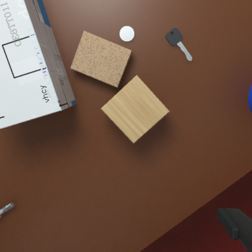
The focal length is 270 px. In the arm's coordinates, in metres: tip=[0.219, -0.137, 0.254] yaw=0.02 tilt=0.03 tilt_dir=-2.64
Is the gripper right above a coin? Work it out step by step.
Coin: pixel (126, 33)
Where the gripper would land: (121, 125)
Error right in the image ≈ 0.006 m
Error up in the image ≈ 0.116 m
Image right, in the arm's axes = (cos(yaw), sin(yaw)) = (cos(0.02), sin(0.02)) = (1.000, 0.020)
Image up, in the arm's axes = (-sin(yaw), cos(yaw)) = (-0.020, 1.000)
Move = error right × image right + error up × image up = 0.006 × (1.000, 0.020) + 0.116 × (-0.020, 1.000) = (0.004, 0.116) m
Target = tip + move = (0.219, -0.137) + (0.004, 0.116) = (0.223, -0.021) m
Length of the move = √(0.004² + 0.116²) = 0.116 m
Lined up (within 0.02 m)? 0.116 ≥ 0.02, so no
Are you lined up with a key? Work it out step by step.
Key: pixel (177, 41)
Where the gripper would land: (121, 125)
Error right in the image ≈ 0.074 m
Error up in the image ≈ 0.106 m
Image right, in the arm's axes = (cos(yaw), sin(yaw)) = (cos(0.02), sin(0.02)) = (1.000, 0.020)
Image up, in the arm's axes = (-sin(yaw), cos(yaw)) = (-0.020, 1.000)
Move = error right × image right + error up × image up = 0.074 × (1.000, 0.020) + 0.106 × (-0.020, 1.000) = (0.072, 0.107) m
Target = tip + move = (0.219, -0.137) + (0.072, 0.107) = (0.291, -0.030) m
Length of the move = √(0.072² + 0.107²) = 0.129 m
Lined up (within 0.02 m)? 0.129 ≥ 0.02, so no
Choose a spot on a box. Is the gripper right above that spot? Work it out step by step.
Box: pixel (101, 59)
Where the gripper would land: (121, 125)
Error right in the image ≈ -0.028 m
Error up in the image ≈ 0.081 m
Image right, in the arm's axes = (cos(yaw), sin(yaw)) = (cos(0.02), sin(0.02)) = (1.000, 0.020)
Image up, in the arm's axes = (-sin(yaw), cos(yaw)) = (-0.020, 1.000)
Move = error right × image right + error up × image up = -0.028 × (1.000, 0.020) + 0.081 × (-0.020, 1.000) = (-0.030, 0.080) m
Target = tip + move = (0.219, -0.137) + (-0.030, 0.080) = (0.189, -0.057) m
Length of the move = √((-0.030)² + 0.080²) = 0.085 m
Lined up (within 0.02 m)? 0.085 ≥ 0.02, so no
